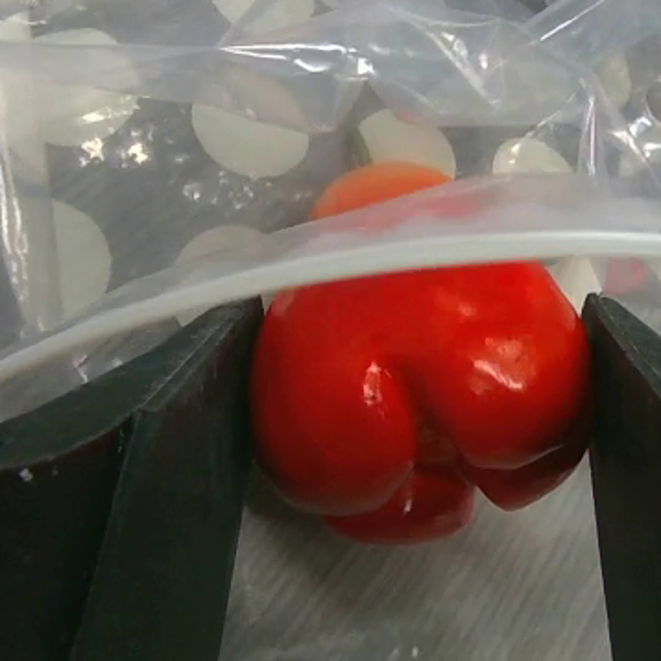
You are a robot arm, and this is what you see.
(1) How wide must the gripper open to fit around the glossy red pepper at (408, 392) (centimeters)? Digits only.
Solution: 5.5
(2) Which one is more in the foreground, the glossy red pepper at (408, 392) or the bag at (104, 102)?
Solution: glossy red pepper
